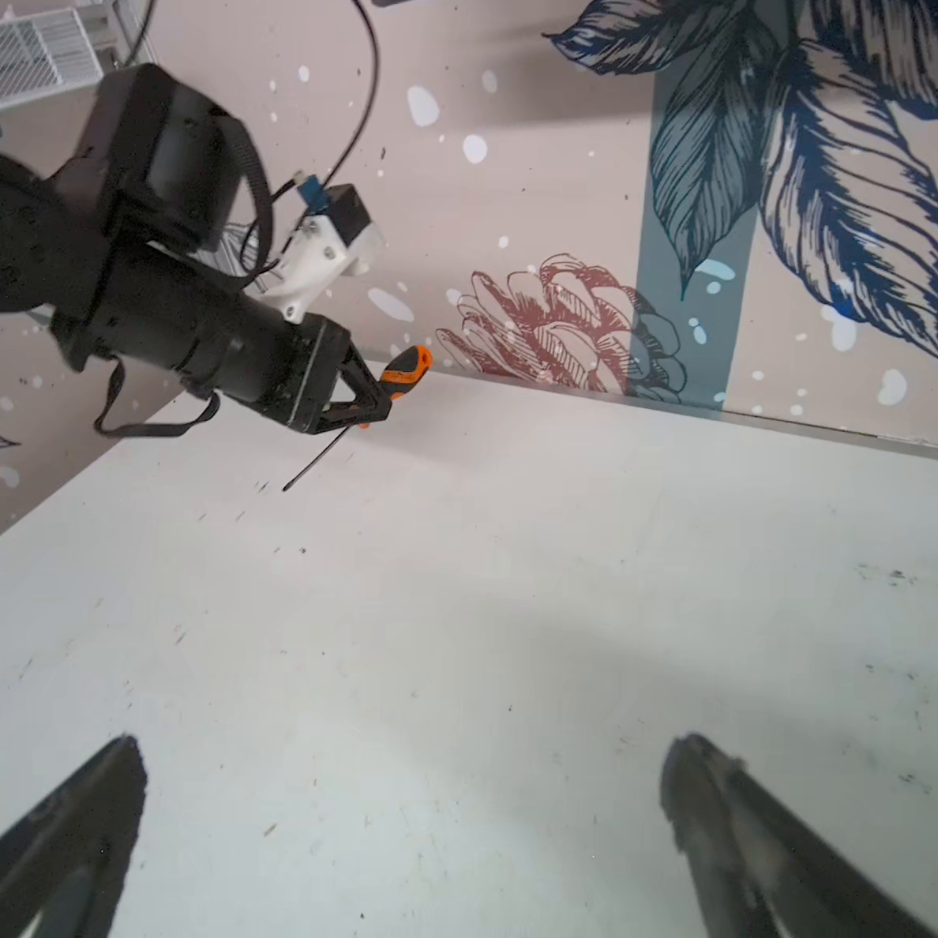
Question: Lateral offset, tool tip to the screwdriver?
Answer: To be in line with the screwdriver, the fingertips should slide 0.3 inches left.

